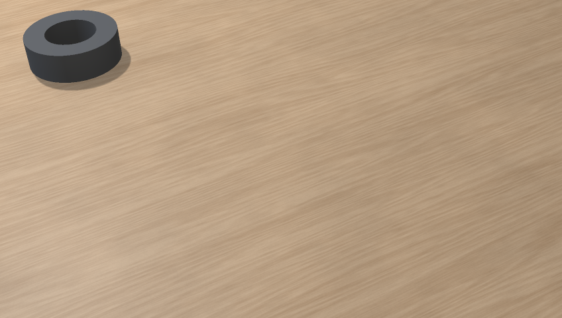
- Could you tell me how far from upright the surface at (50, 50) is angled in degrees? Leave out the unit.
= 90
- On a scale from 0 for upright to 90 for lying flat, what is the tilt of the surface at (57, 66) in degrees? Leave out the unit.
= 0
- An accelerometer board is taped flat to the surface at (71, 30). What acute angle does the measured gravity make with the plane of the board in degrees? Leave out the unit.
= 0
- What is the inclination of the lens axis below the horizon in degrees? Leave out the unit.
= 38
